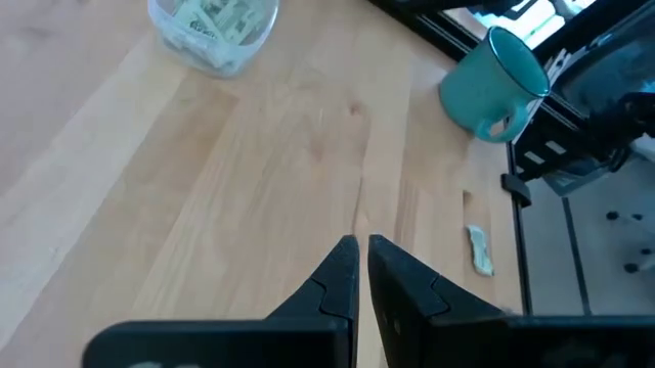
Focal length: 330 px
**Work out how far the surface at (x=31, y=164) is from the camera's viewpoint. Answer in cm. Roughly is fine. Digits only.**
21

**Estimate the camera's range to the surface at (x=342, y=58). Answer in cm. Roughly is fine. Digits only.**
40

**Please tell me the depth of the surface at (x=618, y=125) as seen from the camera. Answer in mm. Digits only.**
596

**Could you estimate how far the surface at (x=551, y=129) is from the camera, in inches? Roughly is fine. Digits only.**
24

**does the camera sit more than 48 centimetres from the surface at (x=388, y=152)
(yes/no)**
no

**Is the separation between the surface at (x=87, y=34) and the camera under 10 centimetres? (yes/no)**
no

